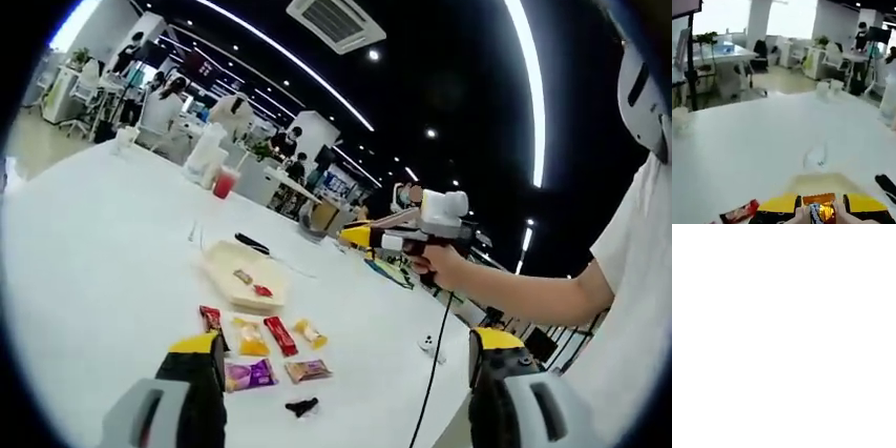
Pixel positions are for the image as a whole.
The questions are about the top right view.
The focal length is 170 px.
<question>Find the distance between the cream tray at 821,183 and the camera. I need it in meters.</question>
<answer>0.385 meters.</answer>
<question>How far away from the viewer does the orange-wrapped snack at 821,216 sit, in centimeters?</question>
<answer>10.2 centimeters.</answer>
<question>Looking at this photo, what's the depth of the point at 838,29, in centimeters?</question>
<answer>569.8 centimeters.</answer>
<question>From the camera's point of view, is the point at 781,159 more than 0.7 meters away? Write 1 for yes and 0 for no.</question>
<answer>0</answer>
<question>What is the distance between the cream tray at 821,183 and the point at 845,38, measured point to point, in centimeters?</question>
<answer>668.2 centimeters.</answer>
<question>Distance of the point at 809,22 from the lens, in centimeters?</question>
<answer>522.4 centimeters.</answer>
